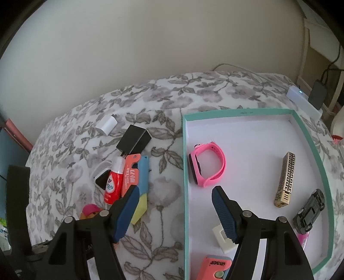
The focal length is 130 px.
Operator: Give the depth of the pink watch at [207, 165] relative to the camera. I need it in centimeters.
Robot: Looking through the camera, the pink watch at [207, 165] is about 18.6 cm away.
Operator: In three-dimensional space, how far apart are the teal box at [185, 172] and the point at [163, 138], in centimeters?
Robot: The point at [163, 138] lies at a distance from the teal box at [185, 172] of about 9.3 cm.
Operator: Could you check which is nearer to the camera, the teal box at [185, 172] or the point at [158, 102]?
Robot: Depth-wise, of the teal box at [185, 172] and the point at [158, 102], the nearer is the teal box at [185, 172].
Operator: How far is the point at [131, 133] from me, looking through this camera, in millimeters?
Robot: The estimated depth of the point at [131, 133] from the camera is 220 mm.
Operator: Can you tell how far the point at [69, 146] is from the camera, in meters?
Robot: The point at [69, 146] lies at roughly 0.302 m from the camera.
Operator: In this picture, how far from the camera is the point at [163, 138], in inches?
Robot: From the viewpoint of this photo, the point at [163, 138] is 9.2 in away.
